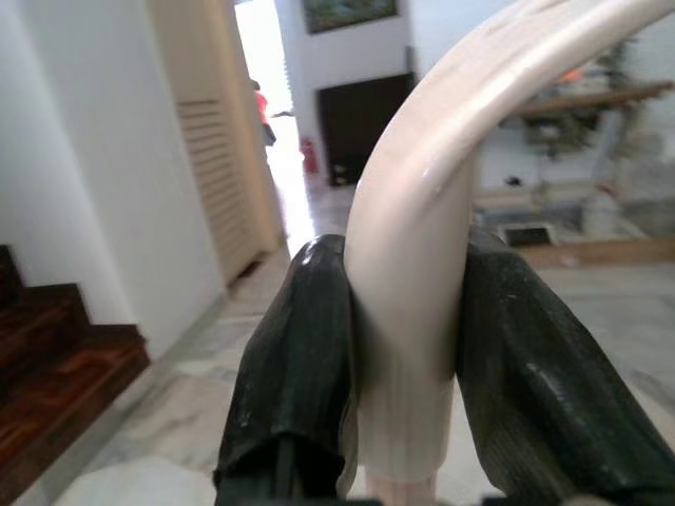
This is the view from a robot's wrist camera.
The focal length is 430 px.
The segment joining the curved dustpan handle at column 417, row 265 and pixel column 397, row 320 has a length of 1.1 cm.
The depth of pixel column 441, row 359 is 7.8 cm.
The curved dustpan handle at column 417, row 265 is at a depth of 6.6 cm.
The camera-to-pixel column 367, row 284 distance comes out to 7.0 cm.
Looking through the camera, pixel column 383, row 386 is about 8.0 cm away.
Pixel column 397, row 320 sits 7.1 cm from the camera.
